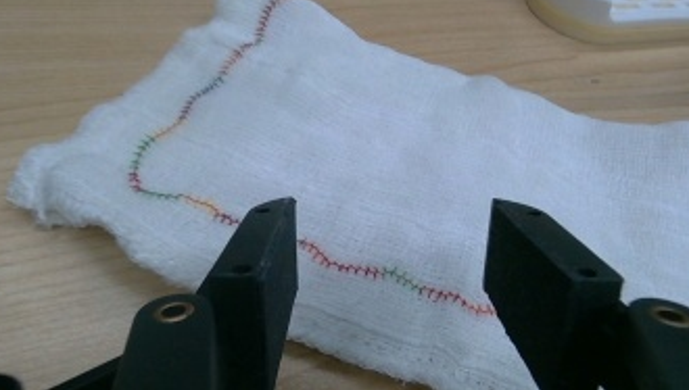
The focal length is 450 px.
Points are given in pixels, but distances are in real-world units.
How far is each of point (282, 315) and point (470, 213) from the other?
0.298 ft

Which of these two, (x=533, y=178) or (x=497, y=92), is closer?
(x=533, y=178)

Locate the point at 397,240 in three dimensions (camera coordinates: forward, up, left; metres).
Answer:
(0.146, -0.015, -0.017)

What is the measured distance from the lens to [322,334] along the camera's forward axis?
127 millimetres

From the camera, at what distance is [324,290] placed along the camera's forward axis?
5.26 inches

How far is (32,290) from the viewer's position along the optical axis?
127 mm

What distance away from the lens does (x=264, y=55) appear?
187 millimetres

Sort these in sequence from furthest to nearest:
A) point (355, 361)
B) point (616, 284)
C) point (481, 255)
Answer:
point (481, 255) > point (355, 361) > point (616, 284)

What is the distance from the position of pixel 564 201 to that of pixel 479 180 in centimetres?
3.3

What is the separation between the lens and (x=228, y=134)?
6.32 inches

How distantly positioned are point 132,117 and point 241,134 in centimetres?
3.8

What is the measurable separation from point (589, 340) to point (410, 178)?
0.098 m

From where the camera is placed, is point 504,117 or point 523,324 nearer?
point 523,324

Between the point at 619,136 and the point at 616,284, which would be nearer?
the point at 616,284

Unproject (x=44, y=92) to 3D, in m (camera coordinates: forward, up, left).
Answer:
(0.173, 0.039, 0.114)

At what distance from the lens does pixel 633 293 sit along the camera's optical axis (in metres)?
0.147

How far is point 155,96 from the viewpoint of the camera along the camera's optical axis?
16.9 centimetres

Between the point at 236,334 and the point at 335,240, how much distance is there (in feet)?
0.234

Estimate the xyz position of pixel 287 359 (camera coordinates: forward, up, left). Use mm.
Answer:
(125, -46, 16)

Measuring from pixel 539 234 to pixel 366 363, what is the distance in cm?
6.4

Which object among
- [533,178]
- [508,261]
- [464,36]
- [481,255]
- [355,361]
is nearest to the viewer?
[508,261]

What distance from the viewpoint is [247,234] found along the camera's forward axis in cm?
8.5

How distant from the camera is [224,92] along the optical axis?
172 mm
